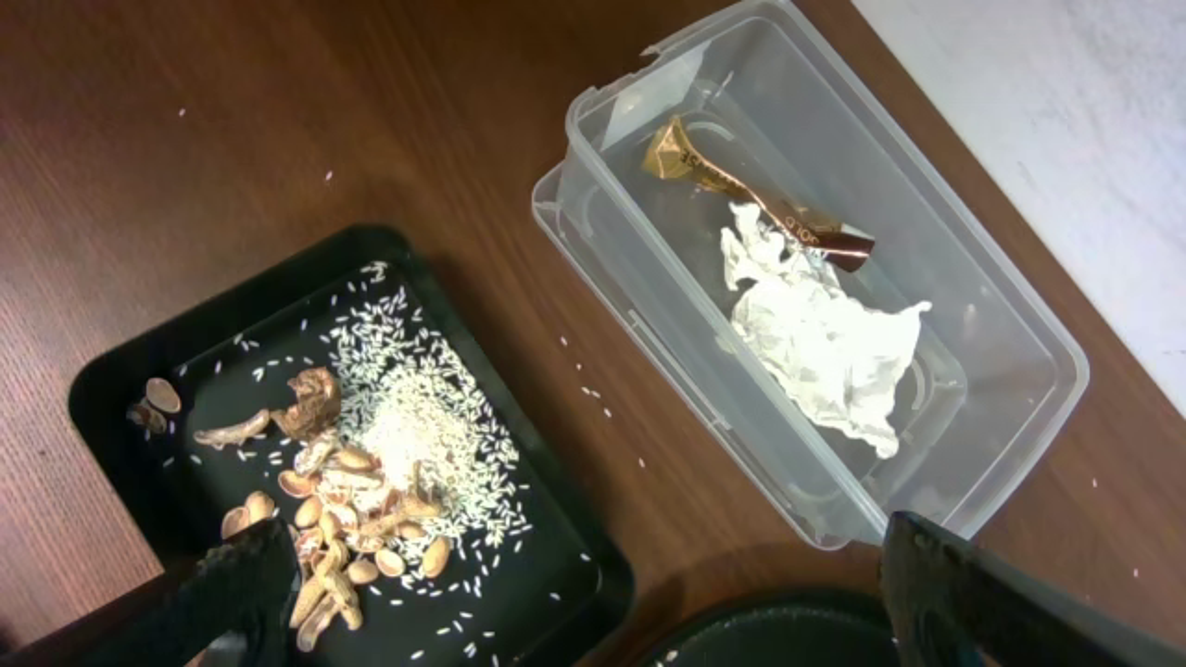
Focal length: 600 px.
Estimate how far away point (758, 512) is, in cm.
40.2
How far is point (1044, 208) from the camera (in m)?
0.511
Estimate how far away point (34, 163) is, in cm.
35.3
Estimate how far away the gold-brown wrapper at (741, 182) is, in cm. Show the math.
Actual size ≈ 17.0 cm
Opposite edges: (653, 139), (872, 248)
Size in the image = √((872 - 653)² + (248 - 139)²) = 245 px
Depth = focal length · actual size / size in the image = 600 · 17.0 / 245 = 41.6 cm
